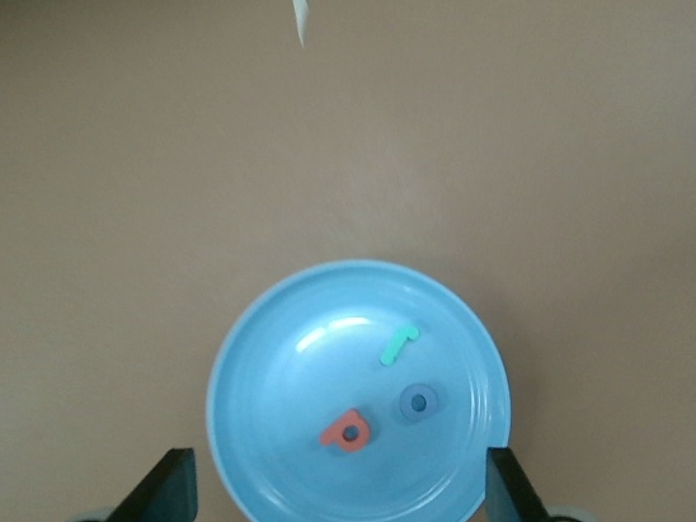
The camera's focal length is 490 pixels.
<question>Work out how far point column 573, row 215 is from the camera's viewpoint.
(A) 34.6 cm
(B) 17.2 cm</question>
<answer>(A)</answer>
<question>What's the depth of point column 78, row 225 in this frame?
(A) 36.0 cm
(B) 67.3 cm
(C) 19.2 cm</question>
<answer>(A)</answer>
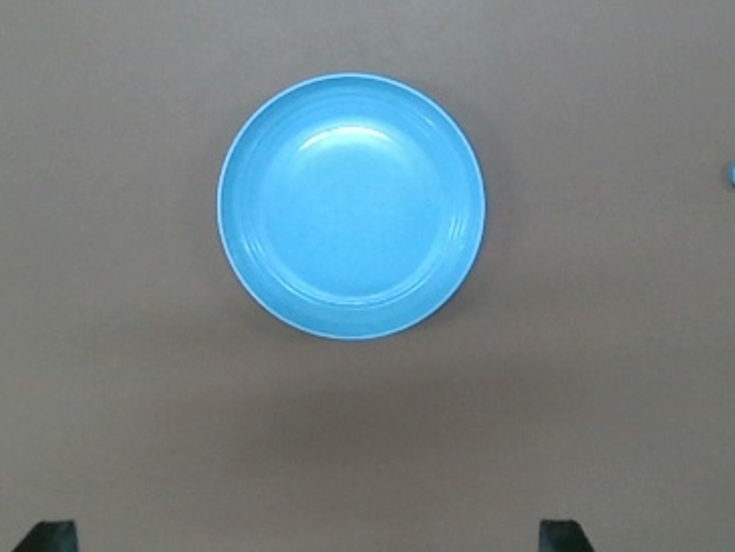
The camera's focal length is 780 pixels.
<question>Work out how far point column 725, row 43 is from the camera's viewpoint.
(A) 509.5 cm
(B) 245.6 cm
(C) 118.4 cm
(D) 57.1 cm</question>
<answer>(D)</answer>
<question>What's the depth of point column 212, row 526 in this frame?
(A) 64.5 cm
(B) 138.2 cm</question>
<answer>(A)</answer>
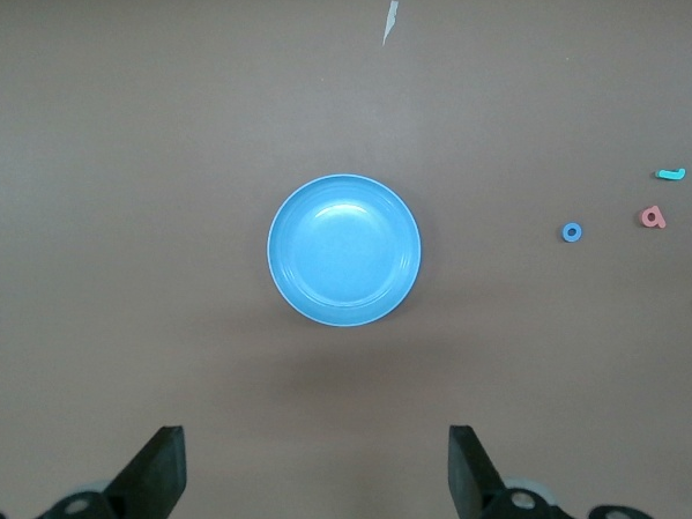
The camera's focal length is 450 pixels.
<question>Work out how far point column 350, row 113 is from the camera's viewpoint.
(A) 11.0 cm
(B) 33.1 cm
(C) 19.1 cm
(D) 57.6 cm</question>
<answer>(D)</answer>
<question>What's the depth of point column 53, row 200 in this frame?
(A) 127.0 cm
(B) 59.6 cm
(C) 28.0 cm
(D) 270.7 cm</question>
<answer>(B)</answer>
